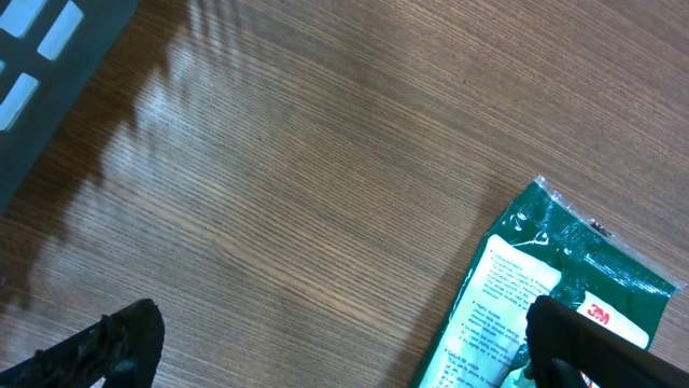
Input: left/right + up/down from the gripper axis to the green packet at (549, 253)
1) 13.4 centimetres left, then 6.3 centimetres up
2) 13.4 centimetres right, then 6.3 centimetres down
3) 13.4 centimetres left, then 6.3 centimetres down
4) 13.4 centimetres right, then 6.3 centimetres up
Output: 2
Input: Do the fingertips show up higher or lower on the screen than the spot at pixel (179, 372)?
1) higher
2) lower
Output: 1
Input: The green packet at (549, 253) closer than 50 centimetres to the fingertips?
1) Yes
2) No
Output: 1
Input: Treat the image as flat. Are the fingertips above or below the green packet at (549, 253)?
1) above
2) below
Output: 2
